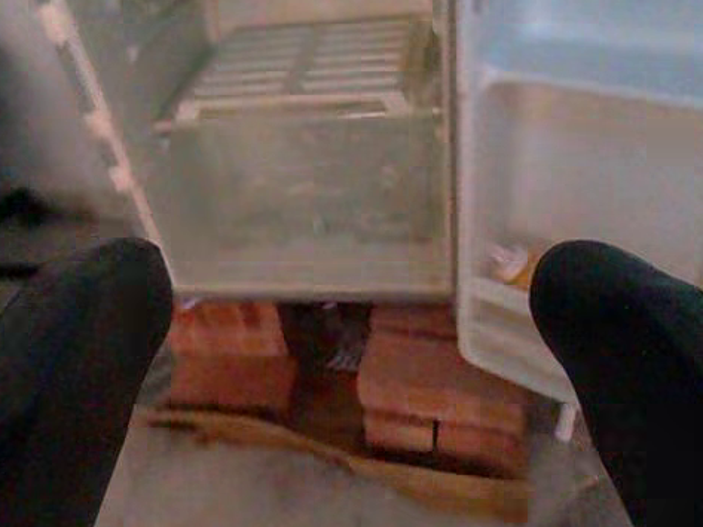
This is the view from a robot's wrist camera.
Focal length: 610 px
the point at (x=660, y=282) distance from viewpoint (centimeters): 8
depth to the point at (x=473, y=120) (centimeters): 43
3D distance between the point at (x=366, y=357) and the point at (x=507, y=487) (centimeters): 24
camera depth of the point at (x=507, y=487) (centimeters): 79
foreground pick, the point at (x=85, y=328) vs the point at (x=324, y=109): point at (x=85, y=328)
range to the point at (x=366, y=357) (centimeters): 81
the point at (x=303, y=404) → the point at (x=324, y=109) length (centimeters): 42
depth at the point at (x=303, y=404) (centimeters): 88
